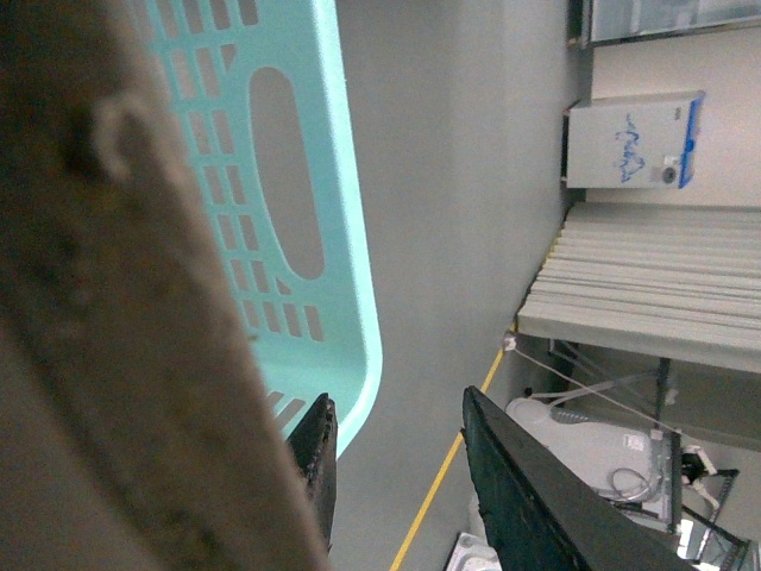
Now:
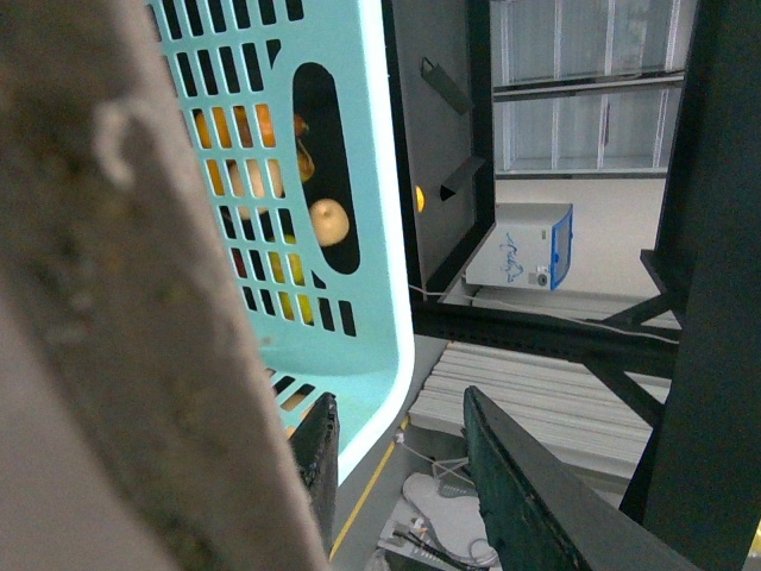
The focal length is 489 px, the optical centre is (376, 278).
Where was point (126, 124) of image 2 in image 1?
on the gripper
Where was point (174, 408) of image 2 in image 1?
on the gripper
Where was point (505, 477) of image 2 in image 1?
on the gripper
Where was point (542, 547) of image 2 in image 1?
on the gripper
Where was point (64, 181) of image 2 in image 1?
on the gripper
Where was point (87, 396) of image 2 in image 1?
on the gripper
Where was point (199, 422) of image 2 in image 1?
on the gripper
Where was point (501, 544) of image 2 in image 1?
on the gripper
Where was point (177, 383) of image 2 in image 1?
on the gripper
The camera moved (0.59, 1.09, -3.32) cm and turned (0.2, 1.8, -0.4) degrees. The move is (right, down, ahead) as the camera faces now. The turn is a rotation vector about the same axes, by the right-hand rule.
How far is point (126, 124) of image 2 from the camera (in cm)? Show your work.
In image 1: it moves with the camera, so can't triangulate
Depth by eye ≈ 4.6 cm
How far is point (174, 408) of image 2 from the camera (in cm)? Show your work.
In image 1: it moves with the camera, so can't triangulate
Depth by eye ≈ 5.1 cm
